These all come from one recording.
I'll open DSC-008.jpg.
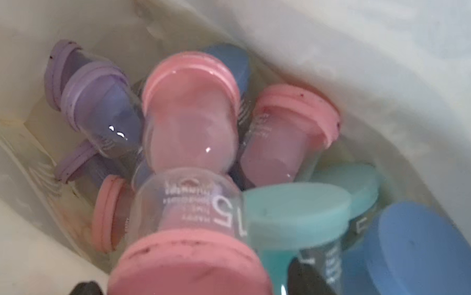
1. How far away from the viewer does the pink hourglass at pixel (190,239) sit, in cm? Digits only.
8.1
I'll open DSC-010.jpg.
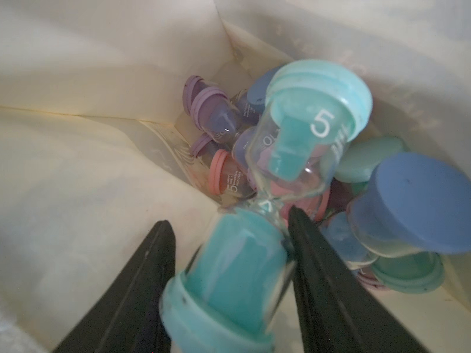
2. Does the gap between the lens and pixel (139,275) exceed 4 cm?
Yes
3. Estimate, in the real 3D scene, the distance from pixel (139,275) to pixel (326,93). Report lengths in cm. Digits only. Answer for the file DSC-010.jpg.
9.3
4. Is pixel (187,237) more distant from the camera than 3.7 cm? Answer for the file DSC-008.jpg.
Yes
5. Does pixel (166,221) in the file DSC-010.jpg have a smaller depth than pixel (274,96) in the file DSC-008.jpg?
Yes
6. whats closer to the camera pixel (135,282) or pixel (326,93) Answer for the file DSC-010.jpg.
pixel (135,282)
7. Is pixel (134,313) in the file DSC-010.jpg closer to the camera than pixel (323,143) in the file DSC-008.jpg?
Yes
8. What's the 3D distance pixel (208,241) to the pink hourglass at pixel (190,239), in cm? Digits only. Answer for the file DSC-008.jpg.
0.4
